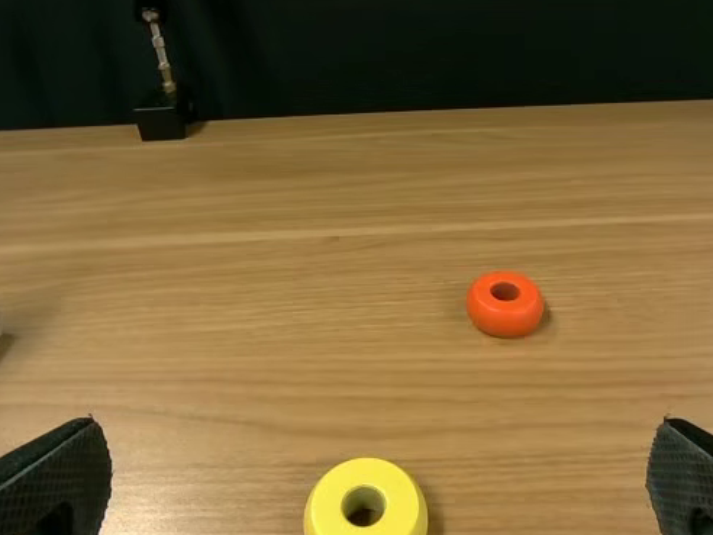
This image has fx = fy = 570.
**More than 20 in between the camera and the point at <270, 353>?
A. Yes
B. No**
B. No

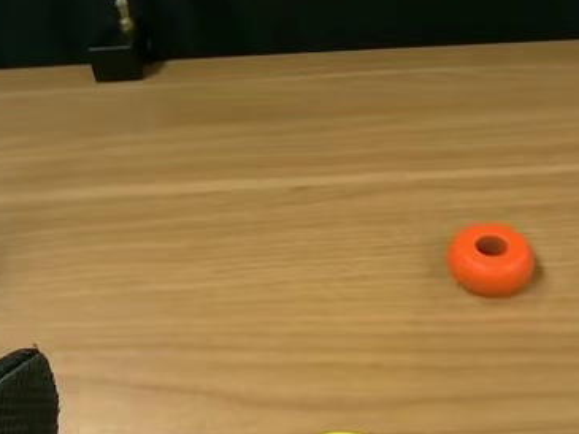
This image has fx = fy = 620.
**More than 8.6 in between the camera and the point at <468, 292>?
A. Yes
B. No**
A. Yes

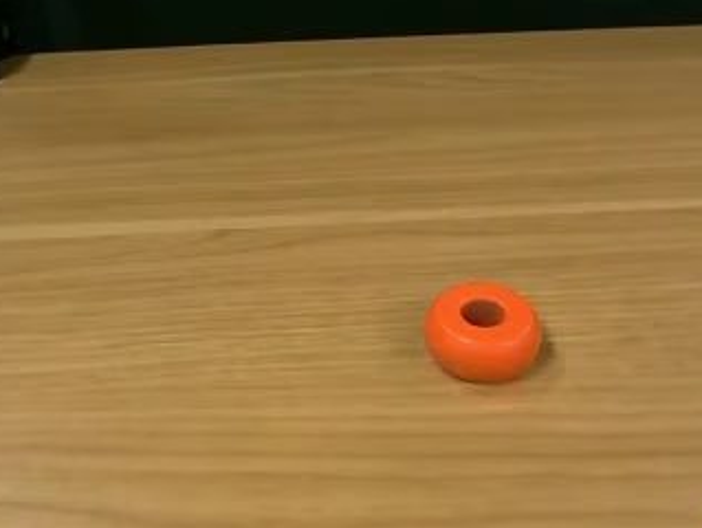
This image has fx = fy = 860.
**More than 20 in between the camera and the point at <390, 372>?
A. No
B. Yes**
A. No

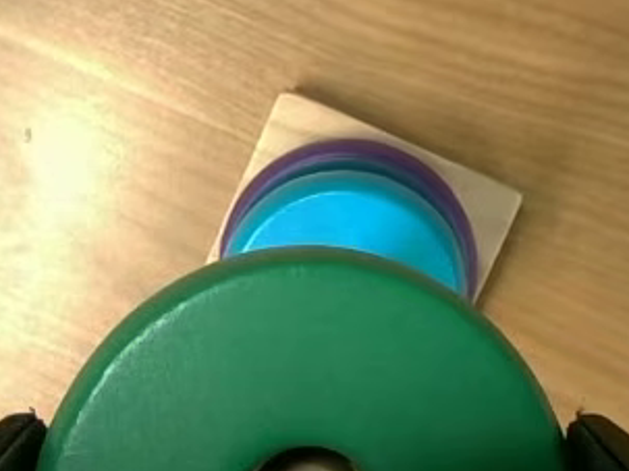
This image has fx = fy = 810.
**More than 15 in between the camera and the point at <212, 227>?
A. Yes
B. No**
B. No

